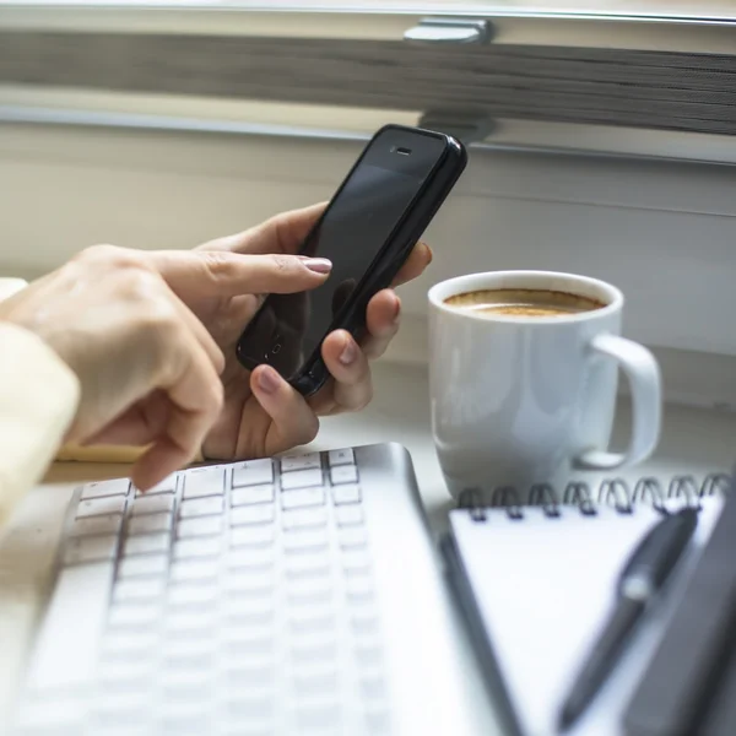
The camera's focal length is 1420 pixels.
Need to know the nearer one: the black smartphone located at (356, 250) or the keyboard key located at (129, 644).
Answer: the keyboard key
In the real world, how long is the keyboard key located at (129, 644)?
Answer: around 1.8cm
What would a ruler say the notebook spiral binding is, lengthwise?
Answer: around 10.0cm
